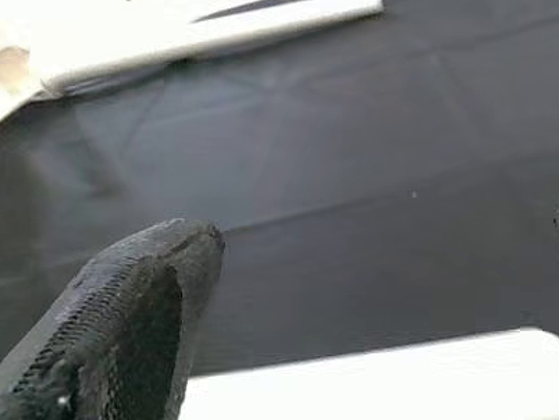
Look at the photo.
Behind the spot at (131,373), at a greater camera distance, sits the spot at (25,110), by 501 mm.
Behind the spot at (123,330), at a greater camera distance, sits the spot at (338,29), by 452 mm.
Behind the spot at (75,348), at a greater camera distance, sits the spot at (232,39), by 503 mm.
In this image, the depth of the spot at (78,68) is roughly 597 mm.
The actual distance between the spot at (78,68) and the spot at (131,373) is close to 583 mm.
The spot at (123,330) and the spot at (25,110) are 564 mm apart.
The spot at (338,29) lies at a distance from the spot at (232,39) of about 113 mm.
